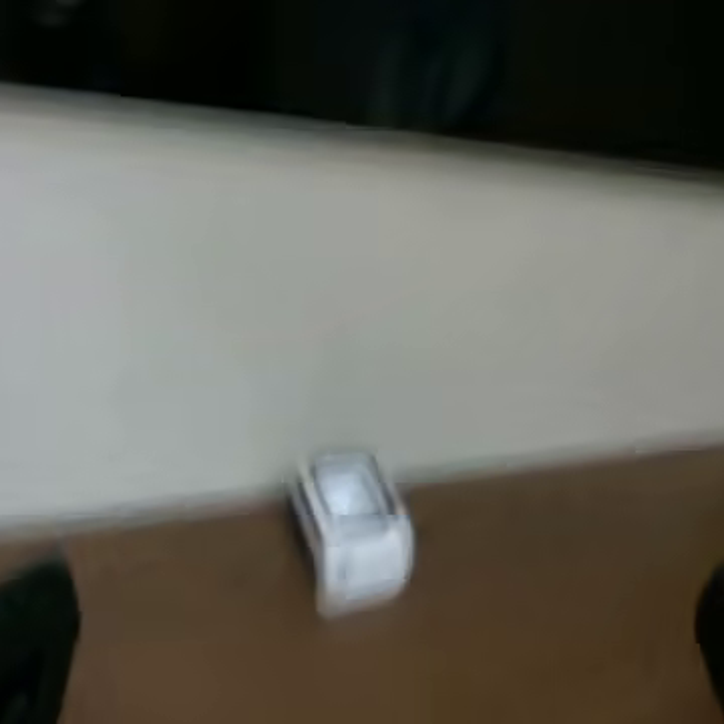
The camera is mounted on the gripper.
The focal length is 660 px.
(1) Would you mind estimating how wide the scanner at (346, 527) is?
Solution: ~10.4 cm
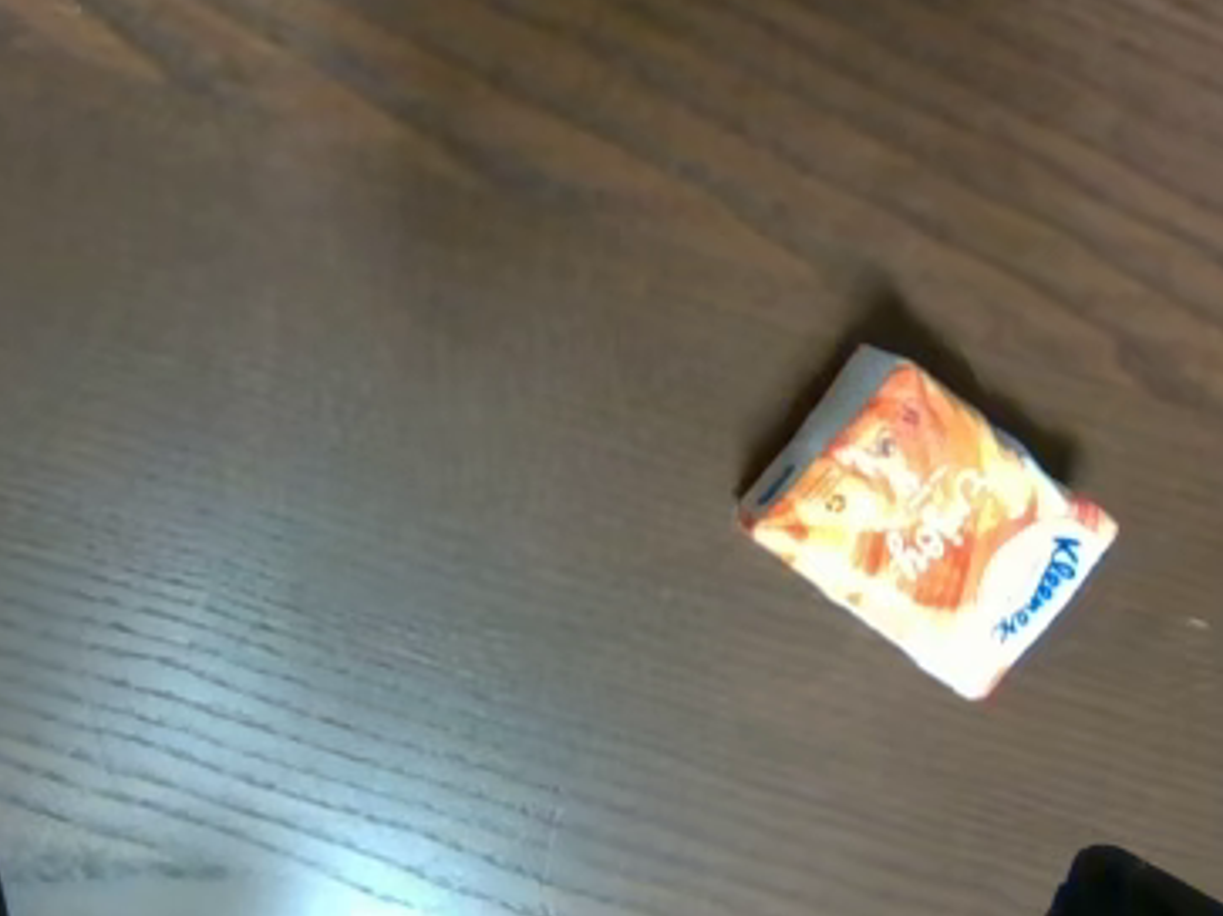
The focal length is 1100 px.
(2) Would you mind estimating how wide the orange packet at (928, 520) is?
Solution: ~5.2 cm
